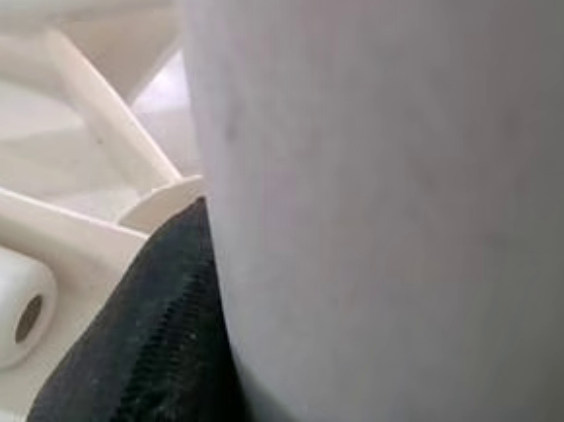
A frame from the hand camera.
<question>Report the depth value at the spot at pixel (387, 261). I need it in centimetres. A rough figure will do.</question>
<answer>5</answer>
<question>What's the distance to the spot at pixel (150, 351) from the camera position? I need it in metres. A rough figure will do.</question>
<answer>0.06</answer>
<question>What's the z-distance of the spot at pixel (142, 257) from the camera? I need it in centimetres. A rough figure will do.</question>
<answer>7</answer>
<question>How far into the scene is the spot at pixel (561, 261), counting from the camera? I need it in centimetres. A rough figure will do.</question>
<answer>5</answer>
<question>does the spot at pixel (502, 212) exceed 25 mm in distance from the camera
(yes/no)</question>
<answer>Yes</answer>
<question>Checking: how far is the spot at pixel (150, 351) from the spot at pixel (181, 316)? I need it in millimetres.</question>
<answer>4</answer>
